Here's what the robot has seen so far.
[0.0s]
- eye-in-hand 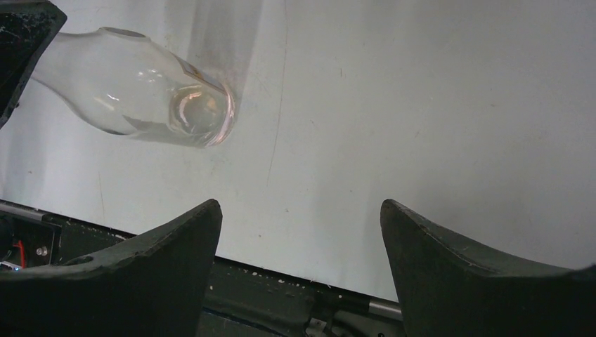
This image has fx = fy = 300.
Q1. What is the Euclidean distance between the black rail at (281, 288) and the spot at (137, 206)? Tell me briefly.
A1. Close to 22.4 centimetres.

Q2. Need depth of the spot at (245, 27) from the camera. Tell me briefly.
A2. About 36.9 centimetres.

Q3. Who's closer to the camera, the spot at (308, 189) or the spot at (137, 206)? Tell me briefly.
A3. The spot at (308, 189), by the look of it.

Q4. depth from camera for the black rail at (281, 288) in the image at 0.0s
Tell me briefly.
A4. About 34.1 centimetres from the camera.

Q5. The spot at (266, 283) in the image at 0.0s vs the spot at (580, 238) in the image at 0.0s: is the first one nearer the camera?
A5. No

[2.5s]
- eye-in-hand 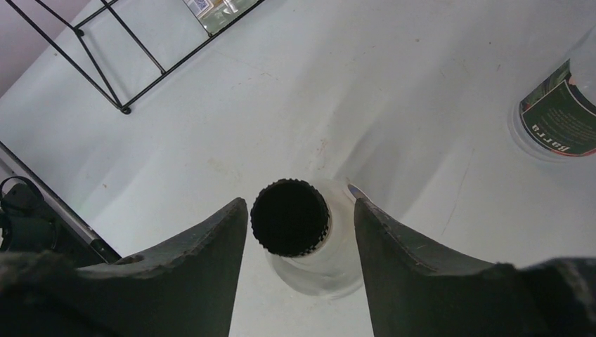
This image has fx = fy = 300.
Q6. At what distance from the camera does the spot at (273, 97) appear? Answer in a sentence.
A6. The camera is 41.2 centimetres from the spot at (273, 97).

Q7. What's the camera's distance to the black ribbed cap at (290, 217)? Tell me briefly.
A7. Looks like 11.1 centimetres.

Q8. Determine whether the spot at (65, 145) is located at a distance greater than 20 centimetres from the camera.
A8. Yes

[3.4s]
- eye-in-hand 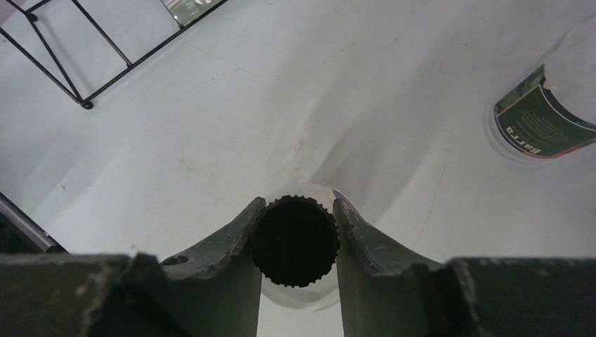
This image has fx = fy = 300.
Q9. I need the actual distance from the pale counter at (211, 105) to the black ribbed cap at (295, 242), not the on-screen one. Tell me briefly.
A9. 33.6 centimetres or so.

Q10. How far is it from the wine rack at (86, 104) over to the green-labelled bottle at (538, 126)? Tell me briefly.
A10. Around 52.6 centimetres.

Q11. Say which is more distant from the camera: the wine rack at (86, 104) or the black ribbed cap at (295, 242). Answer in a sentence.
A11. The wine rack lies farther out.

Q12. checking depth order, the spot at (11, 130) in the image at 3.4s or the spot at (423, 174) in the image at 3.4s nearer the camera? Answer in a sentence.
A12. The spot at (423, 174) in the image at 3.4s is nearer.

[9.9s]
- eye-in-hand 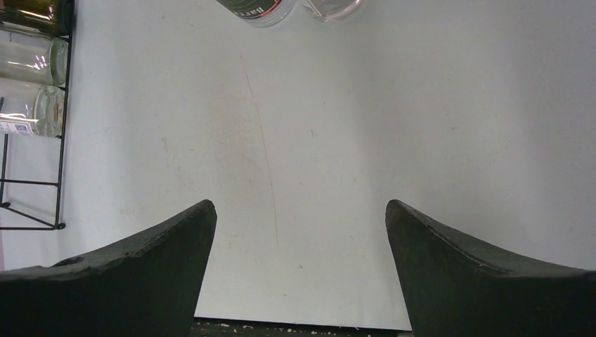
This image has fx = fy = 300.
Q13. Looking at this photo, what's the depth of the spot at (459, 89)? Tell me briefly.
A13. Looks like 30.3 centimetres.

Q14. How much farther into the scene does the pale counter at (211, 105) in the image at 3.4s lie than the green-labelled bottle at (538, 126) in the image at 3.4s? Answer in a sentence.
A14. The pale counter at (211, 105) in the image at 3.4s is farther by 12.0 centimetres.

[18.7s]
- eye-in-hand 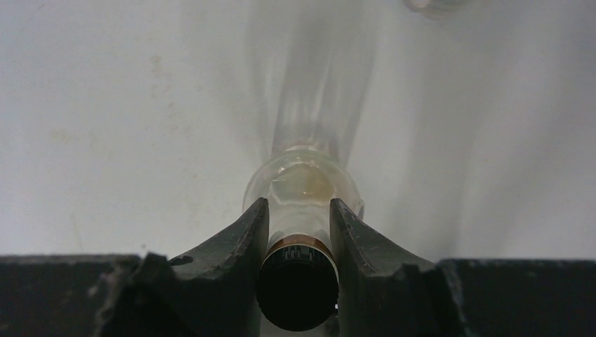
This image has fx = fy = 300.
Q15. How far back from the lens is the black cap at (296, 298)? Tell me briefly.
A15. About 10.1 centimetres.

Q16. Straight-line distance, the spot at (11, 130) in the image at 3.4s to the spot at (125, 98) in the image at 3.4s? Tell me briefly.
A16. approx 16.3 centimetres

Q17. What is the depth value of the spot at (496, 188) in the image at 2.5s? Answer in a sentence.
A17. It's about 33.4 centimetres away.

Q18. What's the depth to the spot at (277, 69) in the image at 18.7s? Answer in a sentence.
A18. It's about 34.3 centimetres away.

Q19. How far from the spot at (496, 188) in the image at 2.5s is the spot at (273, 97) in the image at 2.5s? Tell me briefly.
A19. approx 29.2 centimetres

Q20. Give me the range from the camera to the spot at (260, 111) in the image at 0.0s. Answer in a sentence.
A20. It's about 35.9 centimetres away.

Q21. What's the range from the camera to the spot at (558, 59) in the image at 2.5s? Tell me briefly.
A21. Roughly 36.3 centimetres.

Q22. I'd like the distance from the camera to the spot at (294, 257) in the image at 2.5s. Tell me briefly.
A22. Looks like 10.9 centimetres.

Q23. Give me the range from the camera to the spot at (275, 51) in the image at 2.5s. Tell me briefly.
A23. Looks like 43.2 centimetres.

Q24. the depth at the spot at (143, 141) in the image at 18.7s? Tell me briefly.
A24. About 35.2 centimetres from the camera.

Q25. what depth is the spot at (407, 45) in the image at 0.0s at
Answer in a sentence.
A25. It's about 31.5 centimetres away.

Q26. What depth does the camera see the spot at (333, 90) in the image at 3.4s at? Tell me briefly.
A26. About 38.5 centimetres.

